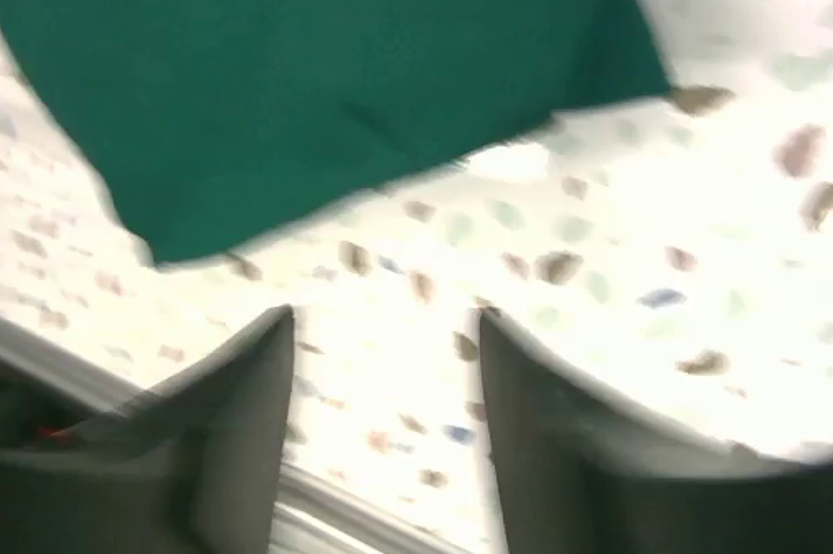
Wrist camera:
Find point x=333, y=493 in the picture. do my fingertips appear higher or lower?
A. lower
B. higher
B.
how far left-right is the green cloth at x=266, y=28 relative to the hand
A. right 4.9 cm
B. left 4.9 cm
B.
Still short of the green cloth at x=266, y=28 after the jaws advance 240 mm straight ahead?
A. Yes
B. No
B.
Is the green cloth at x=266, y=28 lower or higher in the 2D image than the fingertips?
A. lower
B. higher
B.
